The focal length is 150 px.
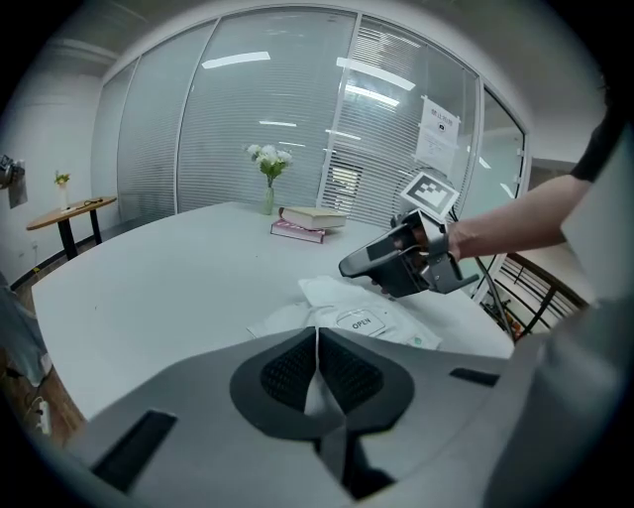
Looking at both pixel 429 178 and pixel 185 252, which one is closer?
pixel 429 178

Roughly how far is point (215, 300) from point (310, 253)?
24.1 centimetres

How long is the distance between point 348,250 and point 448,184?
108.0 centimetres

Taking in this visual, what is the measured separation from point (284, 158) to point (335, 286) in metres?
0.564

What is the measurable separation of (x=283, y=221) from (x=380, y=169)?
0.739m

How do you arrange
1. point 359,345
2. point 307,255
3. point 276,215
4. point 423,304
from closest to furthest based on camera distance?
point 359,345 → point 423,304 → point 307,255 → point 276,215

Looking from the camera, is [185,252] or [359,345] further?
[185,252]

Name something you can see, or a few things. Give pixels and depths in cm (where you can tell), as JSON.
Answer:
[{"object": "film", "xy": [337, 300]}, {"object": "pack", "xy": [396, 326], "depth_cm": 13.4}, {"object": "OPEN label", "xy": [362, 320], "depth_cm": 13.6}]

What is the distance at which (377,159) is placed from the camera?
2.602ft

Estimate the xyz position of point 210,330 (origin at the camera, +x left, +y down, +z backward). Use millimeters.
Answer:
(120, 87, -138)

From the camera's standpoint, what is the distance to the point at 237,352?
6.2 centimetres

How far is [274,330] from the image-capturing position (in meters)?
0.136

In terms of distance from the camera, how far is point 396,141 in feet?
2.425

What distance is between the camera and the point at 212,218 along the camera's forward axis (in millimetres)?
492

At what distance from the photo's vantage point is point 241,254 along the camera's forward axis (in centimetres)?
30.2

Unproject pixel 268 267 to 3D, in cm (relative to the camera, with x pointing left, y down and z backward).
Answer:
(9.2, 2.5, -28.0)

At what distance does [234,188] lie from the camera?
87.2 centimetres

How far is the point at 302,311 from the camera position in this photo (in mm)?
149
